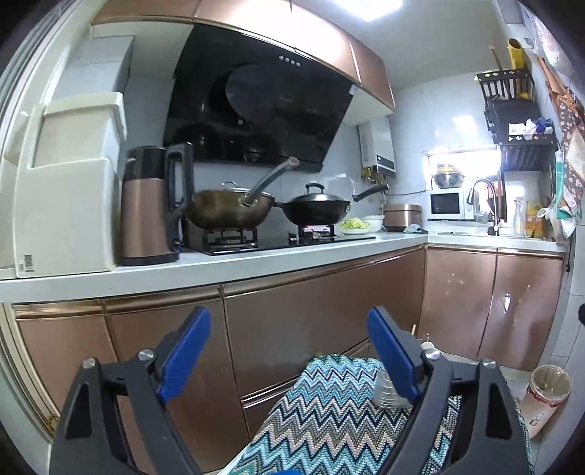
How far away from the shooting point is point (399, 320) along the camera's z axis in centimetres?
99.4

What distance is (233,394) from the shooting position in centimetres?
47.4

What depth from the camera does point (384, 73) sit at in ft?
3.808

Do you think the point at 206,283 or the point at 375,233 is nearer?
the point at 206,283

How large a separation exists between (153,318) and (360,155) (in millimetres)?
1733

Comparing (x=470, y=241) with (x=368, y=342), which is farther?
(x=470, y=241)

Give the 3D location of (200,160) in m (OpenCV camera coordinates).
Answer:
(-0.401, -0.386, 0.910)

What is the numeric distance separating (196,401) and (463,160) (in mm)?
2125

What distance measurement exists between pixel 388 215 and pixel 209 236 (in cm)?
136.3

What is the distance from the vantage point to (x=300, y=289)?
1.914ft

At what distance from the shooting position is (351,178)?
1.573 metres

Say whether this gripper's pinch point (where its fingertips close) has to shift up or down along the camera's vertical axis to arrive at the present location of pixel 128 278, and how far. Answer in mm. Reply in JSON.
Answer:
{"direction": "down", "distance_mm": 26}

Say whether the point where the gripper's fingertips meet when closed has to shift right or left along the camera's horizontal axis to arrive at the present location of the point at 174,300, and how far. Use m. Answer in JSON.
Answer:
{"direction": "left", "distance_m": 0.228}

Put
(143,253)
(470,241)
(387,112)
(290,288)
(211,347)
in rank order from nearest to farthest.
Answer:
(143,253), (211,347), (290,288), (470,241), (387,112)

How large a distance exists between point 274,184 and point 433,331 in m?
1.306

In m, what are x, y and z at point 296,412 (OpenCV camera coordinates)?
(0.017, 0.375, 0.404)

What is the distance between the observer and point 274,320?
1.771ft

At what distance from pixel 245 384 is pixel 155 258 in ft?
1.264

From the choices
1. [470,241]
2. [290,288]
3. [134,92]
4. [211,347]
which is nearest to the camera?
[211,347]

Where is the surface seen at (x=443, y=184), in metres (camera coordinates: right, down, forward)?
(1.227, -0.488, 1.429)

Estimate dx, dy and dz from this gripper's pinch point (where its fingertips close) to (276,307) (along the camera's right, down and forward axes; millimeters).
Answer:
(-32, 118, 410)

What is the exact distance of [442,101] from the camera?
1278 mm

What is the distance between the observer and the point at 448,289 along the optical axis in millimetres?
1036

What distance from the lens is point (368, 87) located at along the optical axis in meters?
1.019

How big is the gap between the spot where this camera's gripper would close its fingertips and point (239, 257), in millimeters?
376

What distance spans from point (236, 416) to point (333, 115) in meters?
1.349

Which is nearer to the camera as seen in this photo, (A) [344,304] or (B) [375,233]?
(A) [344,304]
